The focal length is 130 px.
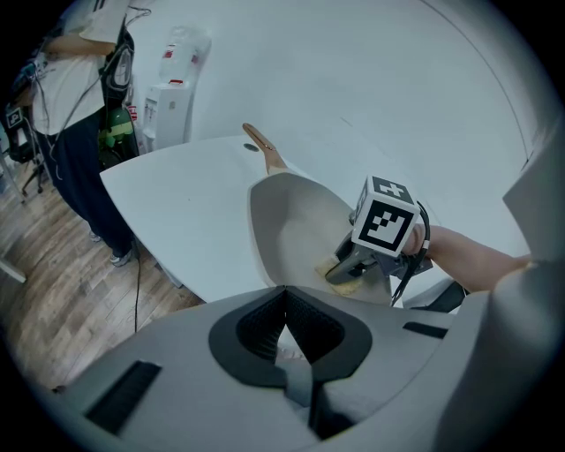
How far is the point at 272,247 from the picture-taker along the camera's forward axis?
245mm

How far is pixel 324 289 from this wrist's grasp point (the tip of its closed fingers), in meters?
0.167

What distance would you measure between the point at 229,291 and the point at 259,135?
1.100ft

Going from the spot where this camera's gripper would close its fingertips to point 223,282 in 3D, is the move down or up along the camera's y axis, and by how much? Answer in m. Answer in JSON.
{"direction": "down", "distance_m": 0.036}

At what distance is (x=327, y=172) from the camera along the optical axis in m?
0.763

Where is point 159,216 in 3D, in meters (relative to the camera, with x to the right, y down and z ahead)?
(-0.222, -0.015, 0.187)

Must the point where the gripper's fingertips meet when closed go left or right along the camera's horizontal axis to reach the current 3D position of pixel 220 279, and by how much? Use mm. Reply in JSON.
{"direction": "left", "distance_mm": 106}

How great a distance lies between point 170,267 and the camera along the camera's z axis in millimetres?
161

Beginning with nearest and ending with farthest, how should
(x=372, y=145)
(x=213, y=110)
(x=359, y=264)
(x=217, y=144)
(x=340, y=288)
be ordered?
(x=359, y=264) → (x=340, y=288) → (x=217, y=144) → (x=372, y=145) → (x=213, y=110)

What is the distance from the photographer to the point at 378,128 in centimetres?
53.0

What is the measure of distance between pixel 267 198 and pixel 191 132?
4.233 ft

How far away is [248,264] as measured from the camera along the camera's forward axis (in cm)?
22.2

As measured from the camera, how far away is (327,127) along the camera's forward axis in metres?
0.627

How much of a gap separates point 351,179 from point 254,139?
662 millimetres

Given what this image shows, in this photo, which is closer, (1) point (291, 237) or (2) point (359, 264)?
(2) point (359, 264)

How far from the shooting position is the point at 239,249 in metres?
0.232

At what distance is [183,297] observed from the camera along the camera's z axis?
26.72 inches

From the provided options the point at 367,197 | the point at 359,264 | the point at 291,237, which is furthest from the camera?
the point at 291,237

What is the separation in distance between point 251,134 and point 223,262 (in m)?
0.297

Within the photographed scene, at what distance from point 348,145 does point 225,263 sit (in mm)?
810

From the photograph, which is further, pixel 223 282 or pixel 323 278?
pixel 323 278

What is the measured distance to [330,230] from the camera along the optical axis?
339mm

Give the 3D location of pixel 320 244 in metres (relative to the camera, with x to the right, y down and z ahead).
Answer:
(0.090, 0.048, 0.319)

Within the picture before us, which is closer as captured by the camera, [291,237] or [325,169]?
[291,237]

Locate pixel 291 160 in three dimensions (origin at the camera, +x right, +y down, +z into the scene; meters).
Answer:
(0.053, -0.412, 0.797)

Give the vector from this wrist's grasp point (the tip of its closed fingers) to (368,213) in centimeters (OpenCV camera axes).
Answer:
(8.8, -6.7, 2.6)

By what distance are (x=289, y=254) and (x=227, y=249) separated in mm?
117
